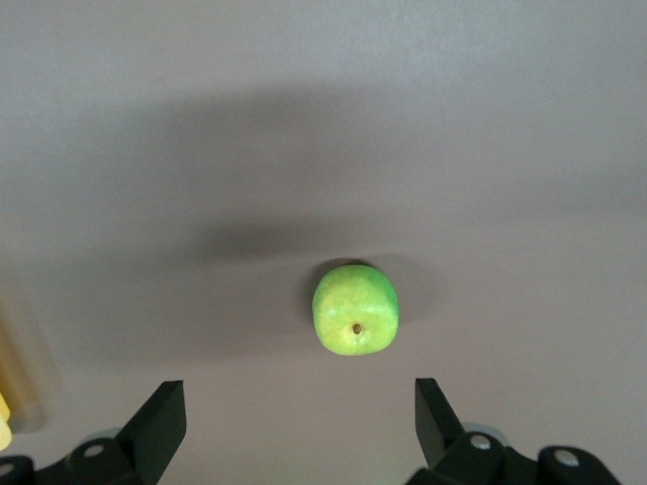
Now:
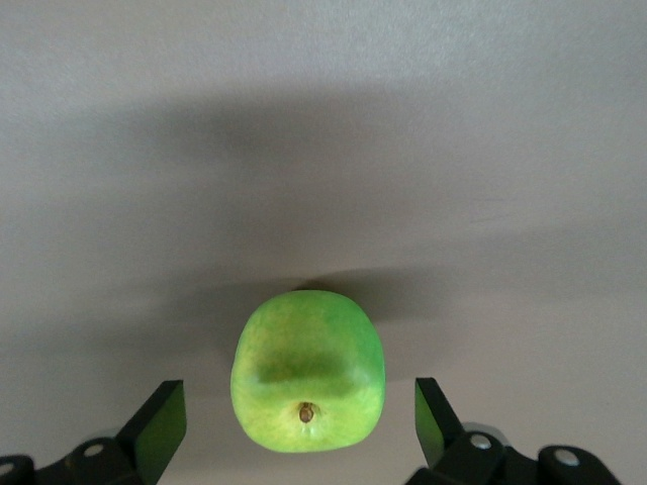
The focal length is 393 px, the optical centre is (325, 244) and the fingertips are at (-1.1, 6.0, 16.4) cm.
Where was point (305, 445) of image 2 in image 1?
[355, 348]
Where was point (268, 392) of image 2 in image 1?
[338, 315]
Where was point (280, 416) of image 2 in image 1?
[343, 330]
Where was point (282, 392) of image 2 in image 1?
[346, 315]
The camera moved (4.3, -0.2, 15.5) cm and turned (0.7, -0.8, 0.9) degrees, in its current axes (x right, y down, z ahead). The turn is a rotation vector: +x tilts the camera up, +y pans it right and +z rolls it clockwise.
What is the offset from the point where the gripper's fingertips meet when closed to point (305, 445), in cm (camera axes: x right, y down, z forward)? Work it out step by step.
In image 1: (355, 348)
Lens distortion: small
Corrected for the turn = (355, 348) rotated by (-0.7, 0.8, -0.9) degrees = (362, 353)
Disparity in y = 353 - 445 = -92 px
Pixels from centre = 353 - 244 = 109 px
Depth = (focal length × move down - pixels from centre × move ahead) / disparity = (393 × (-0.2) - 109 × 15.5) / (-92) = (-78.6 - 1689.5) / (-92) = -1768.1 / (-92) = 19.2 cm
Right of the camera = (x - centre x) × depth / focal length = (305 - 325) × 19.2 / 393 = -1.0 cm
Down from the camera = (y - centre y) × depth / focal length = (445 - 244) × 19.2 / 393 = 9.8 cm
Offset = (right, down, depth) - fingertips = (-1.0, 9.8, 19.2) - (-1.1, 6.0, 16.4) = (0.1, 3.8, 2.8) cm
If I closed now, would that point be between the fingertips? no
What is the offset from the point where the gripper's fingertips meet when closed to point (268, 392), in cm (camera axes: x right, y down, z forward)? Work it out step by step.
In image 1: (338, 315)
Lens distortion: small
Corrected for the turn = (338, 315) rotated by (-0.7, 0.8, -0.9) degrees = (345, 320)
Disparity in x = 345 - 268 = 77 px
Pixels from centre = 345 - 325 = 20 px
Depth = (focal length × move right - pixels from centre × move ahead) / disparity = (393 × 4.3 - 20 × 15.5) / 77 = (1689.9 - 310) / 77 = 1379.9 / 77 = 17.9 cm
Right of the camera = (x - centre x) × depth / focal length = (268 - 325) × 17.9 / 393 = -2.6 cm
Down from the camera = (y - centre y) × depth / focal length = (392 - 244) × 17.9 / 393 = 6.7 cm
Offset = (right, down, depth) - fingertips = (-2.6, 6.7, 17.9) - (-1.1, 6.0, 16.4) = (-1.5, 0.7, 1.5) cm
If I closed now, would that point be between the fingertips? maybe
